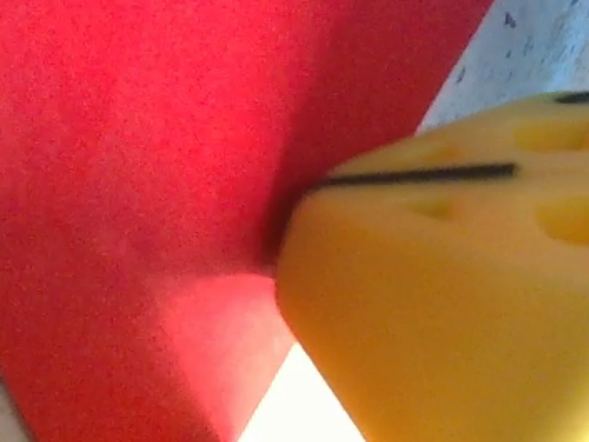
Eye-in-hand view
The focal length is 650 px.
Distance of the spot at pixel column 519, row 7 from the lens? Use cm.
10.0cm.
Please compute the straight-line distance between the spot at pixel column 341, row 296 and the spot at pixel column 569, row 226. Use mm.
Somewhere around 22mm.
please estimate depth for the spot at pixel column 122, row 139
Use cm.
That's 5.5cm.
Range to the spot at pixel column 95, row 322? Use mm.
Its depth is about 61mm.
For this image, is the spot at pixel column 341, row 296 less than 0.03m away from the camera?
no
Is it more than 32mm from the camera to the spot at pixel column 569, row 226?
yes
